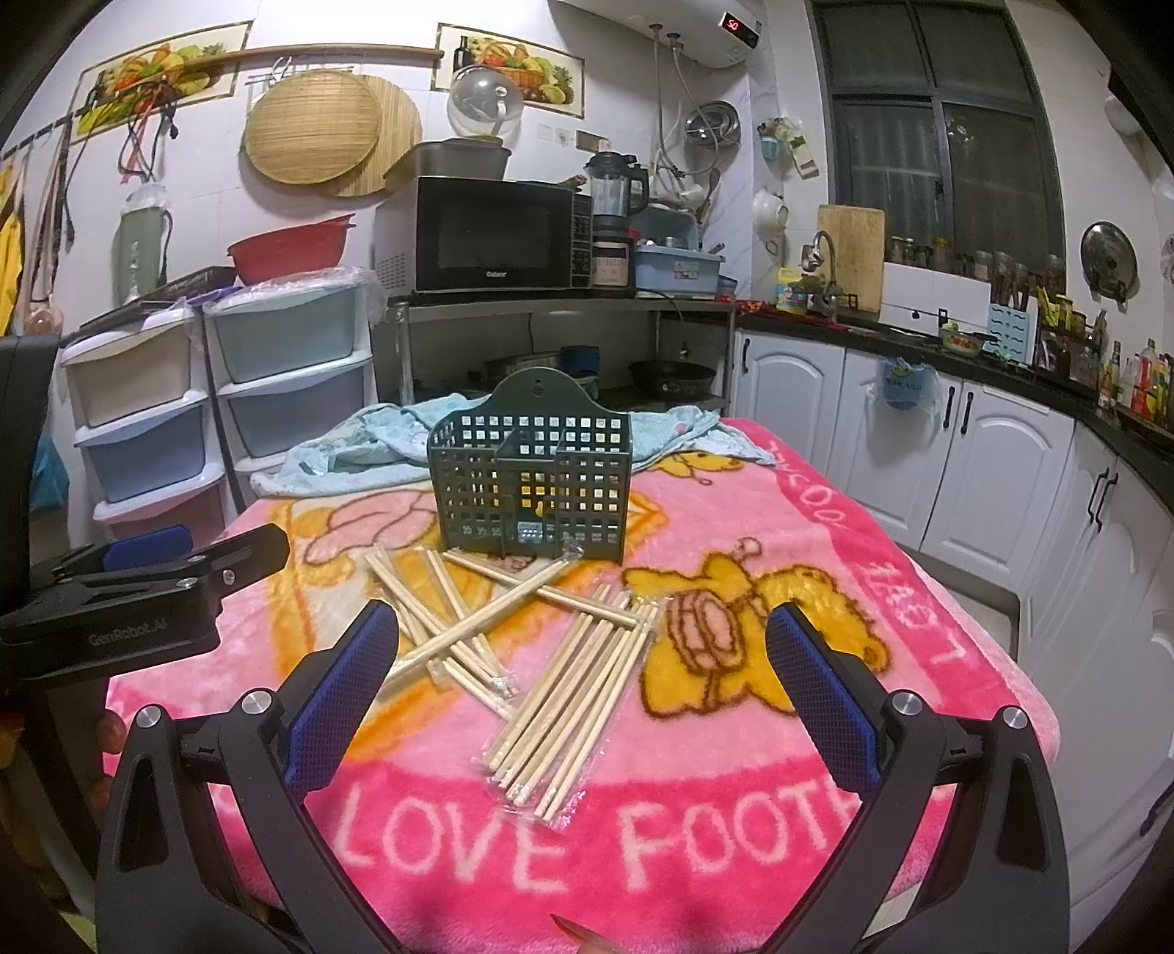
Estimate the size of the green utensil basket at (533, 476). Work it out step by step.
Actual span ≈ 17.5 cm
Edge pixels: (428, 457), (631, 468)
Span in pixels = sqrt((631 - 428)^2 + (468 - 457)^2) = 203 px
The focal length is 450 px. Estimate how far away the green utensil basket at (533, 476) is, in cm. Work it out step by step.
Depth = focal length * actual span / span in pixels = 450 * 17.5 / 203 = 38.8 cm
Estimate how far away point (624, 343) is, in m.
1.682
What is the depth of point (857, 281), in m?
1.501
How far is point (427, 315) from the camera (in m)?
0.814
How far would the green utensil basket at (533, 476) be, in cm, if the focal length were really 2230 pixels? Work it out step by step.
Depth = focal length * actual span / span in pixels = 2230 * 17.5 / 203 = 192.2 cm
